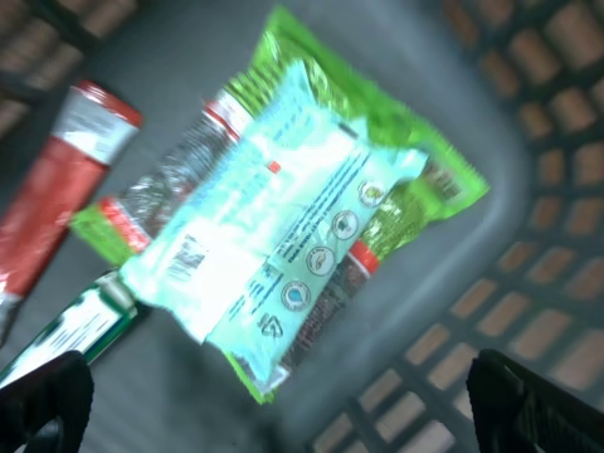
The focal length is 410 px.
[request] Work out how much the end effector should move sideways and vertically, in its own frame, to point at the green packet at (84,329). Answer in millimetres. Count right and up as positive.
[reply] [-93, -56]
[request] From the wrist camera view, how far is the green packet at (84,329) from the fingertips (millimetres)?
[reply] 136
